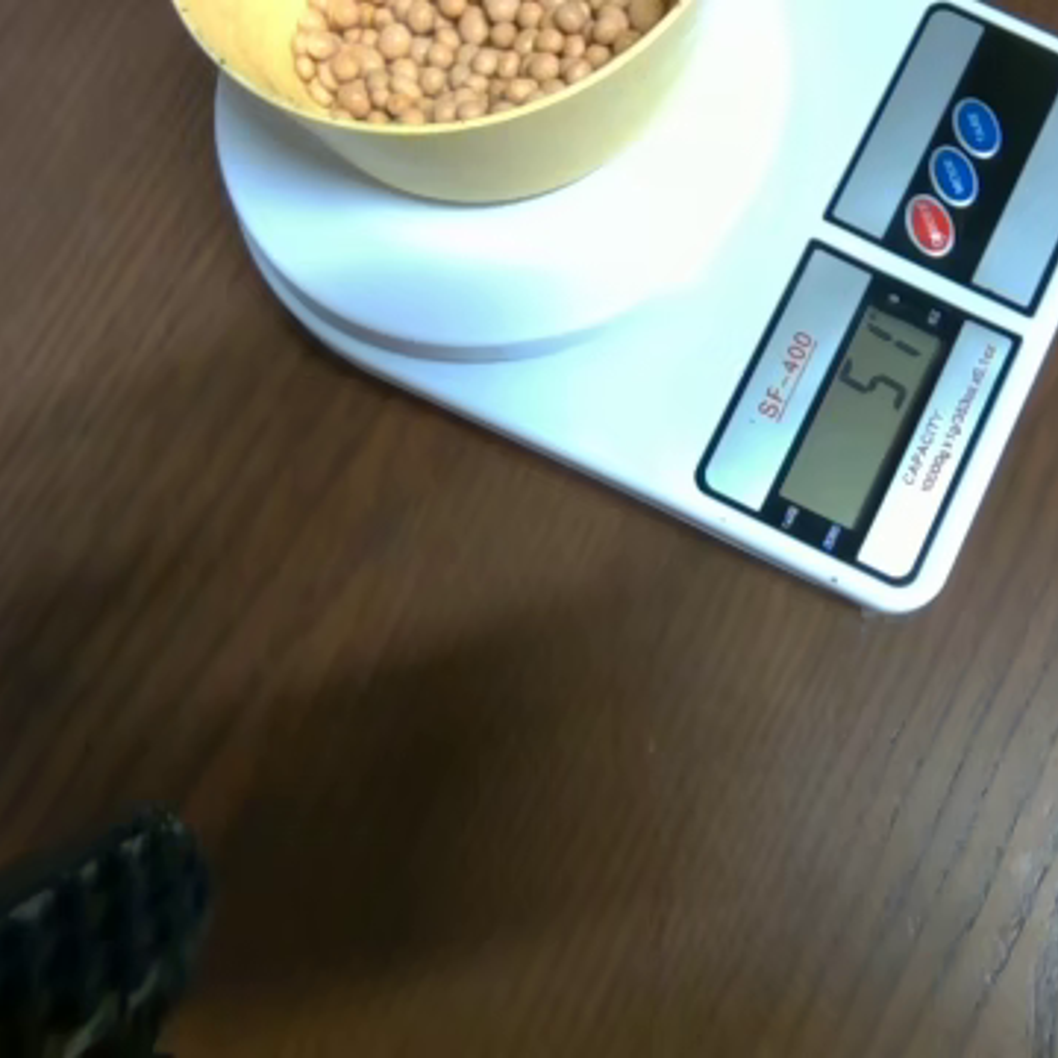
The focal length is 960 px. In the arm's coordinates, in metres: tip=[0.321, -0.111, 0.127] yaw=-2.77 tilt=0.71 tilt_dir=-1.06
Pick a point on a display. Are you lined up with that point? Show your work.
Display: pixel (877, 418)
Where the gripper would land if lowered vertically: (716, 813)
Offset right in the picture ≈ 0.038 m
Offset up in the picture ≈ 0.089 m
Picture right, in the arm's axes = (cos(yaw), sin(yaw)) = (cos(-2.77), sin(-2.77)) = (-0.932, -0.363)
Picture up, in the arm's axes = (-sin(yaw), cos(yaw)) = (0.363, -0.932)
Move = offset right × picture right + offset up × picture up = 0.038 × (-0.932, -0.363) + 0.089 × (0.363, -0.932) = (-0.003, -0.097) m
Goal = tip + move = (0.321, -0.111) + (-0.003, -0.097) = (0.318, -0.208) m
Distance to move = √((-0.003)² + (-0.097)²) = 0.097 m
Lined up (within 0.02 m)? 0.097 ≥ 0.02, so no
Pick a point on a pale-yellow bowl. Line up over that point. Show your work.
Pale-yellow bowl: pixel (480, 145)
Where the gripper would land if lowered vertically: (716, 813)
Offset right in the picture ≈ -0.041 m
Offset up in the picture ≈ 0.124 m
Picture right, in the arm's axes = (cos(yaw), sin(yaw)) = (cos(-2.77), sin(-2.77)) = (-0.932, -0.363)
Picture up, in the arm's axes = (-sin(yaw), cos(yaw)) = (0.363, -0.932)
Move = offset right × picture right + offset up × picture up = -0.041 × (-0.932, -0.363) + 0.124 × (0.363, -0.932) = (0.083, -0.101) m
Goal = tip + move = (0.321, -0.111) + (0.083, -0.101) = (0.404, -0.212) m
Distance to move = √(0.083² + (-0.101)²) = 0.131 m
Already lined up (within 0.02 m)? 0.131 ≥ 0.02, so no
